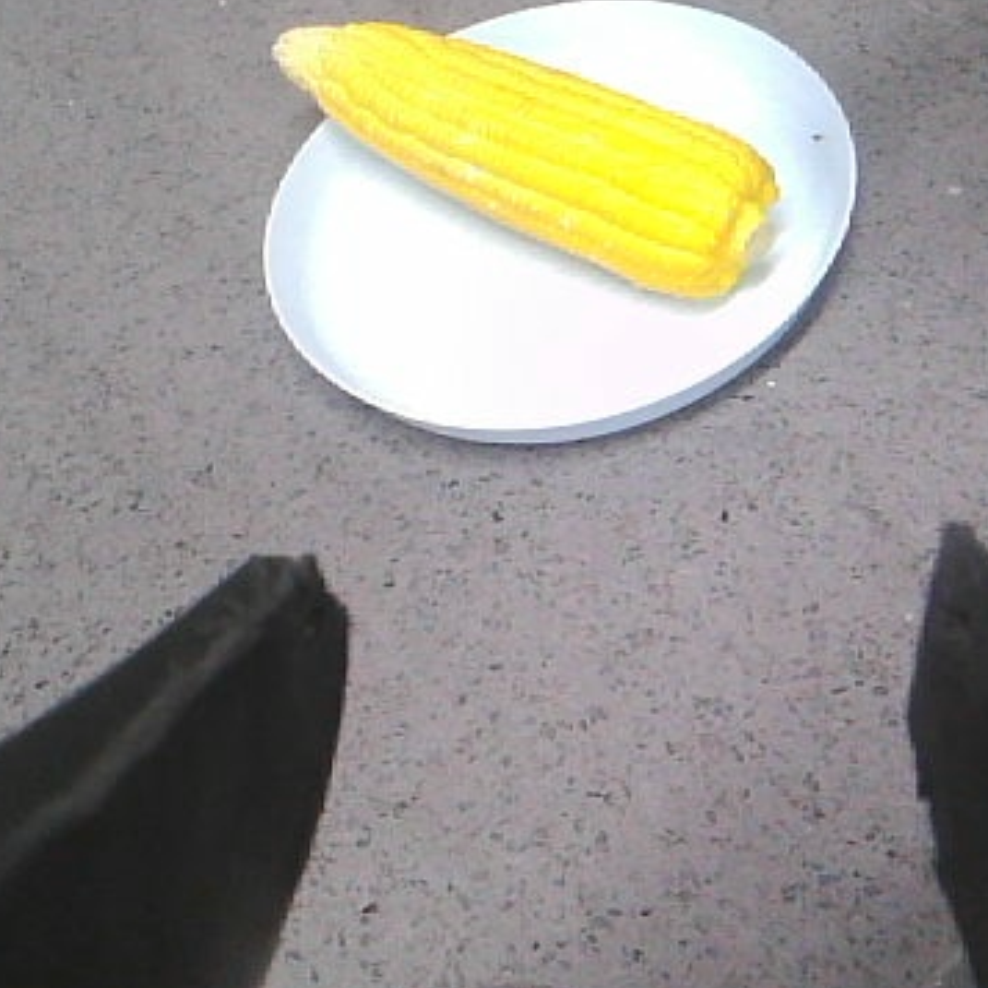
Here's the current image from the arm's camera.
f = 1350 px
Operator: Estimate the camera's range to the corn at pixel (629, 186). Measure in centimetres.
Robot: approximately 37.7 centimetres
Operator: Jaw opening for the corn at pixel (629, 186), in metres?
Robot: approximately 0.048 metres
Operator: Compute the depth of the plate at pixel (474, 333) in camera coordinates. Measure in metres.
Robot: approximately 0.402 metres
